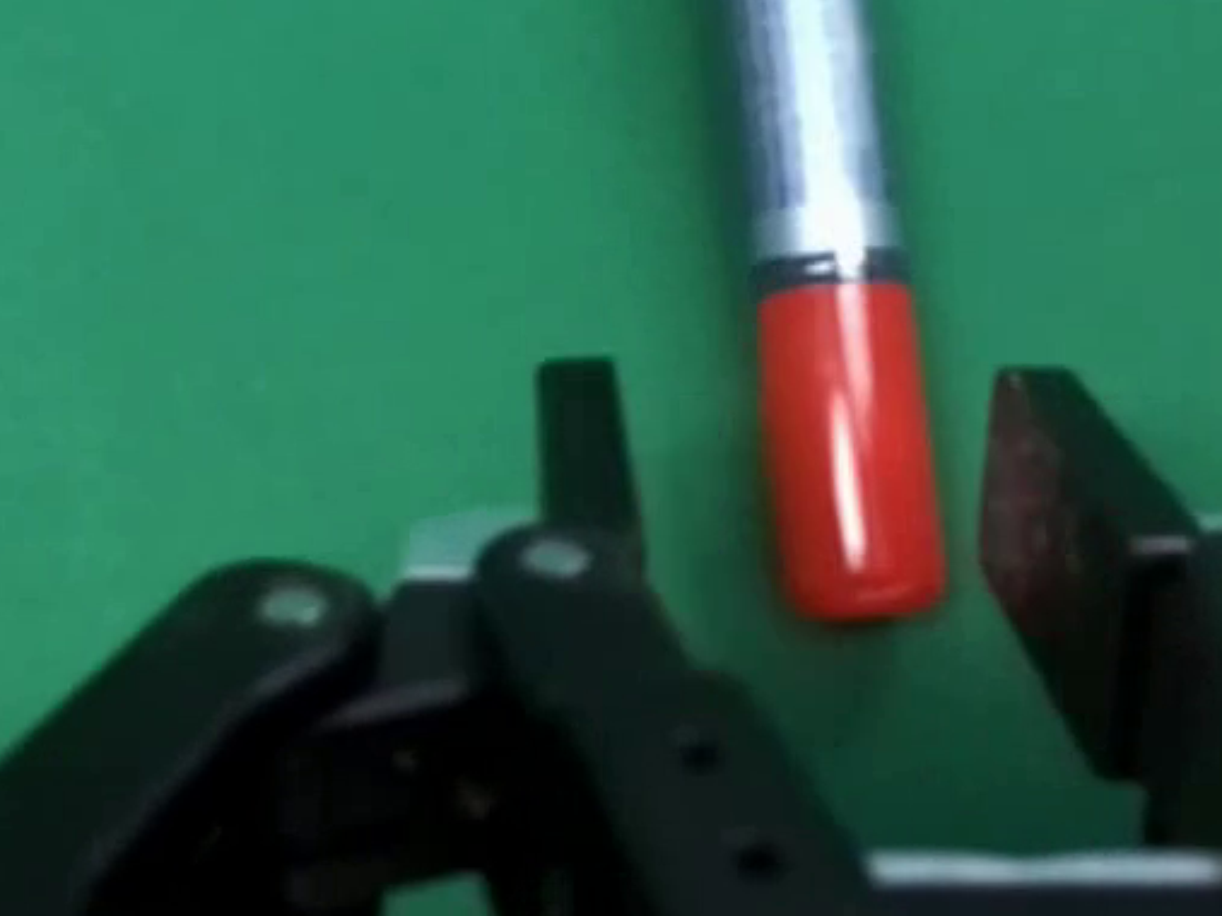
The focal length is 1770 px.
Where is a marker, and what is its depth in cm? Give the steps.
Pixel: (844, 461)
Endpoints: (738, 88), (870, 73)
Size in pixels = sqrt((870 - 738)^2 + (88 - 73)^2) = 133 px
Physical size ≈ 1.6 cm
Depth = focal length * physical size / size in pixels = 1770 * 1.6 / 133 = 21.3 cm
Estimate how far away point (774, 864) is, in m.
0.088
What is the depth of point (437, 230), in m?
0.224
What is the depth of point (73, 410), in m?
0.224
